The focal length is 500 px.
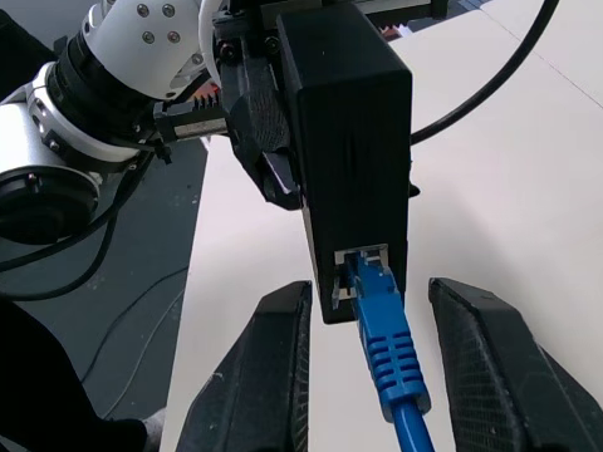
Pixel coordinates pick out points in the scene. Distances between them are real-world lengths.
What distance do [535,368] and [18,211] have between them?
25.9 centimetres

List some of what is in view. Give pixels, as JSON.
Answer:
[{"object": "blue Ethernet cable", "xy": [383, 332]}]

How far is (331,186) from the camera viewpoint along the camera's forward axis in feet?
0.362

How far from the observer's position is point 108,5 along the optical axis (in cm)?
22.3

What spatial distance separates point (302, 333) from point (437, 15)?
0.443ft

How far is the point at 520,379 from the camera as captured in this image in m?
0.062

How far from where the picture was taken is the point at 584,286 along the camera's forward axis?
28.5 centimetres

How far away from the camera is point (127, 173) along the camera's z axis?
0.284 meters

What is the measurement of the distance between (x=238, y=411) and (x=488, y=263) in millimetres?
298

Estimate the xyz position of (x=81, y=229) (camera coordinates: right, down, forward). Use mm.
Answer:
(-122, 2, 278)

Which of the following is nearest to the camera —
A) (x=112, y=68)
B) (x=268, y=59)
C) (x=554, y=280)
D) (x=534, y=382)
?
(x=534, y=382)

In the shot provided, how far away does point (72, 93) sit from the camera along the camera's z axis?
9.50 inches

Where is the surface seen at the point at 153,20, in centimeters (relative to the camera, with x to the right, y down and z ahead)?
(-6.3, -8.8, 21.8)

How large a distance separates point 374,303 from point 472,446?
0.129 feet

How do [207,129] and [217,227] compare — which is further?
[217,227]

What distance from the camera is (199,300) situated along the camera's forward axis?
41.2cm

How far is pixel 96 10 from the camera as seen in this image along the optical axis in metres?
0.233

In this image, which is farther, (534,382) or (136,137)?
(136,137)
